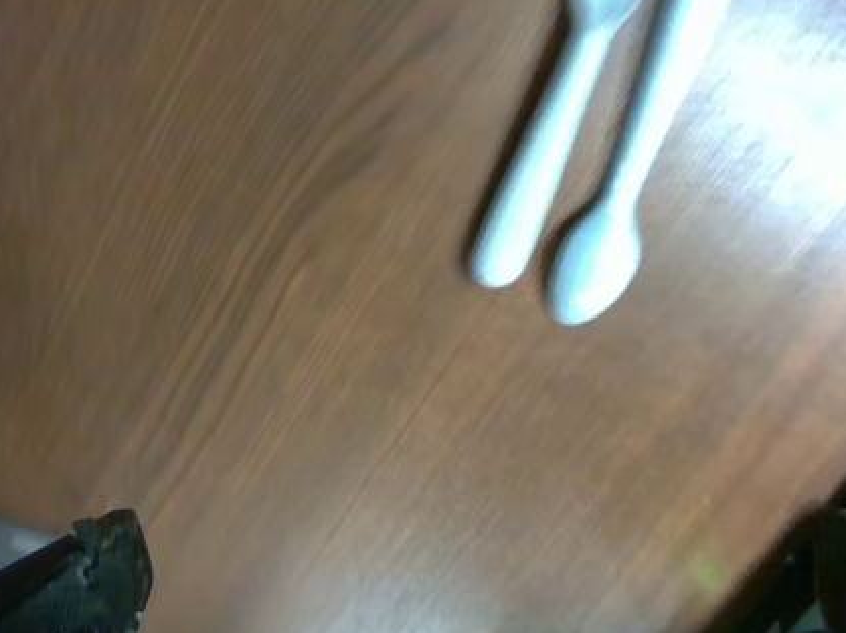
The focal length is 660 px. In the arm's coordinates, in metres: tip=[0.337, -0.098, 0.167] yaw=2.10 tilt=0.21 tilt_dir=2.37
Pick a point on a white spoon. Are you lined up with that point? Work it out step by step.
White spoon: pixel (600, 251)
Spot straight below the gripper: (375, 234)
Error right in the image ≈ 0.091 m
Error up in the image ≈ -0.010 m
Image right, in the arm's axes = (cos(yaw), sin(yaw)) = (cos(2.10), sin(2.10)) = (-0.505, 0.863)
Image up, in the arm's axes = (-sin(yaw), cos(yaw)) = (-0.863, -0.505)
Move = error right × image right + error up × image up = 0.091 × (-0.505, 0.863) + (-0.010) × (-0.863, -0.505) = (-0.037, 0.084) m
Goal = tip + move = (0.337, -0.098) + (-0.037, 0.084) = (0.300, -0.014) m
Distance to move = √((-0.037)² + 0.084²) = 0.092 m
Lined up (within 0.02 m)? 0.092 ≥ 0.02, so no
